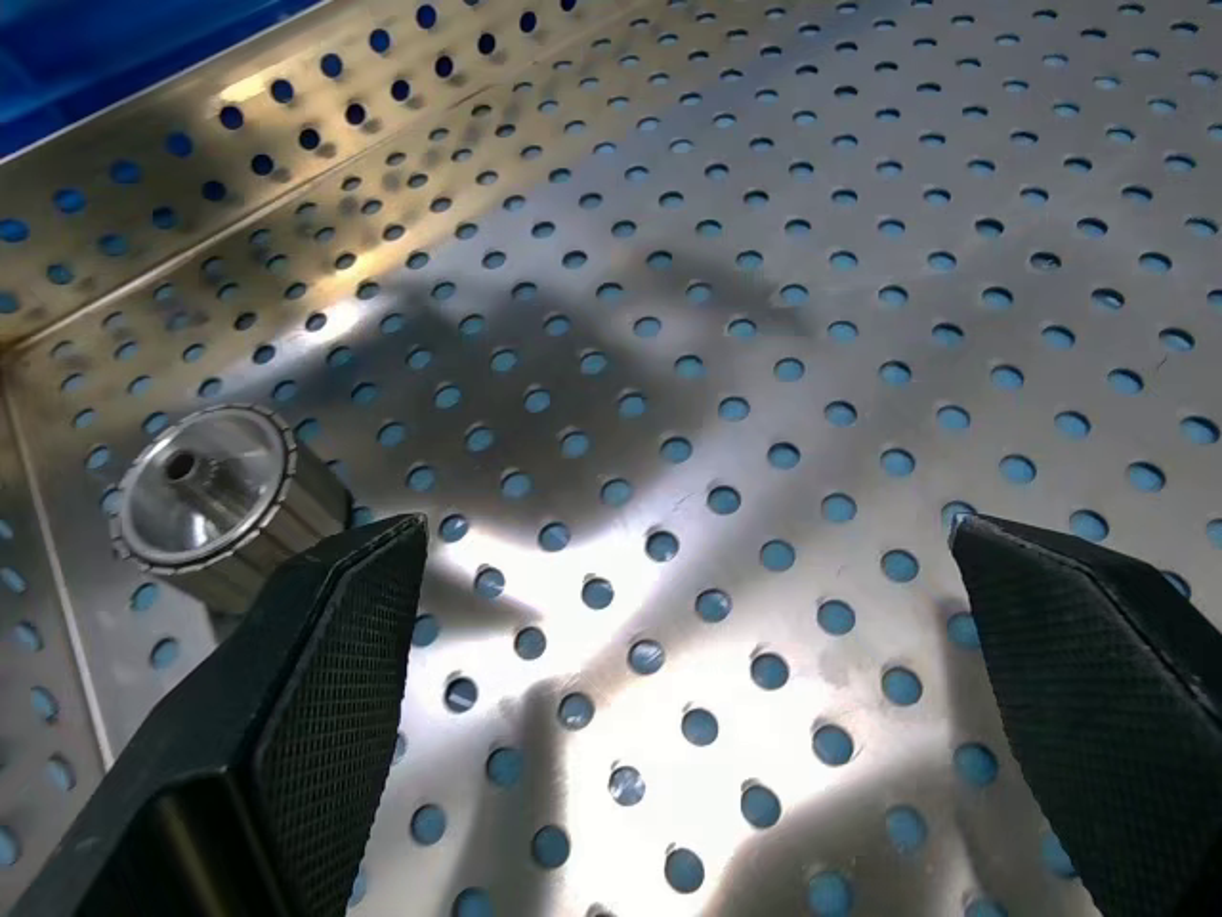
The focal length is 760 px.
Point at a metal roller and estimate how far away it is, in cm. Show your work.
Pixel: (226, 497)
Edge pixels: (147, 569), (299, 441)
Apparent size = √((299 - 147)² + (569 - 441)²) = 199 px
Physical size ≈ 3.3 cm
Distance from the camera = focal length × physical size / apparent size = 760 × 3.3 / 199 = 12.6 cm
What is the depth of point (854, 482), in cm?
14.2
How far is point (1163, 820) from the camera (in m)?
0.063
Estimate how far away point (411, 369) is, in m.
0.177
